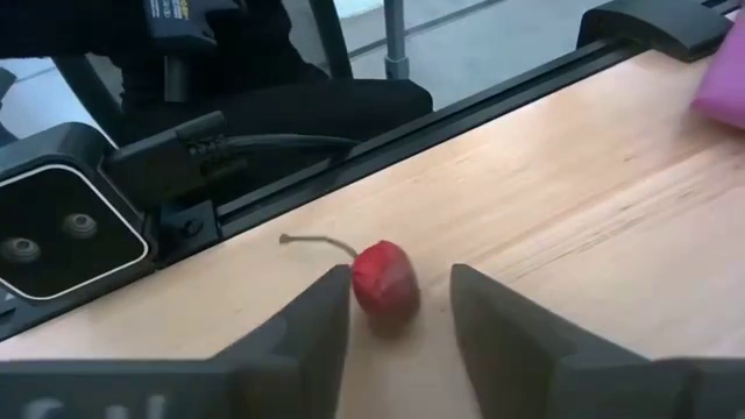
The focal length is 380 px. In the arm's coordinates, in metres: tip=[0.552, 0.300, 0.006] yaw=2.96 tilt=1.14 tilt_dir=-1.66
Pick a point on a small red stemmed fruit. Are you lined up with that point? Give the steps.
Small red stemmed fruit: pixel (384, 279)
Going straight down, the gripper lands at: (407, 276)
Gap right in the picture ≈ -0.005 m
Gap up in the picture ≈ -0.004 m
Picture right, in the arm's axes = (cos(yaw), sin(yaw)) = (cos(2.96), sin(2.96)) = (-0.984, 0.181)
Picture up, in the arm's axes = (-sin(yaw), cos(yaw)) = (-0.181, -0.984)
Move = gap right · picture right + gap up · picture up = -0.005 · (-0.984, 0.181) + (-0.004) · (-0.181, -0.984) = (0.006, 0.003) m
Target = tip + move = (0.552, 0.300) + (0.006, 0.003) = (0.558, 0.303) m
Distance to move = √(0.006² + 0.003²) = 0.007 m
Lined up (within 0.02 m)? 0.007 < 0.02, so yes
